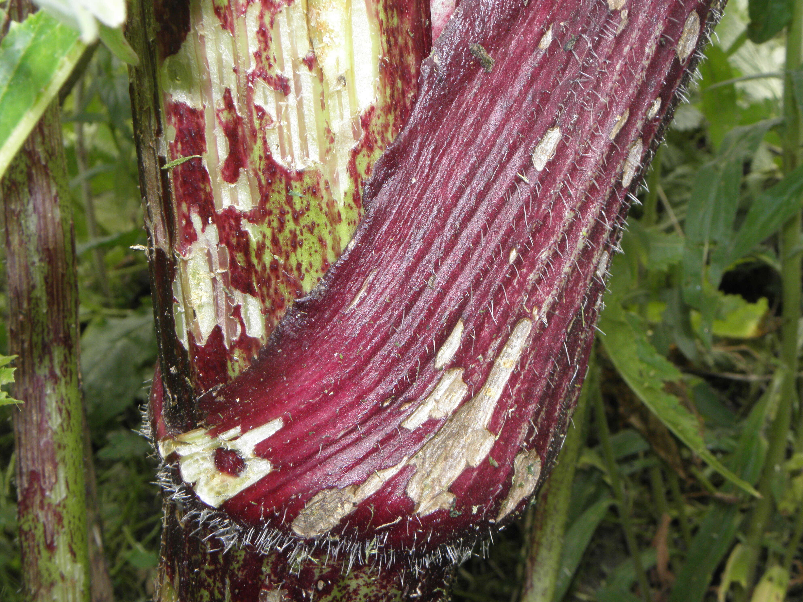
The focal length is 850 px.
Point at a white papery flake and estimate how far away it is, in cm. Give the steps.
Location: (464, 432)
Edge pixels: (416, 511), (531, 322)
Apparent span = √((531 - 416)² + (511 - 322)²) = 221 px
Actual span ≈ 4.6 cm
Depth = focal length × actual span / apparent span = 850 × 4.6 / 221 = 17.7 cm
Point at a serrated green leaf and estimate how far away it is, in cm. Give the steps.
Location: (715, 219)
Edge pixels: (703, 343), (739, 127)
Apparent span = √((739 - 703)² + (343 - 127)²) = 219 px
Actual span ≈ 7.4 cm
Depth = focal length × actual span / apparent span = 850 × 7.4 / 219 = 28.7 cm
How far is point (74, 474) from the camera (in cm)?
22.4
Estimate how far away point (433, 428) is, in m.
0.18
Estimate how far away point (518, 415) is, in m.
0.18
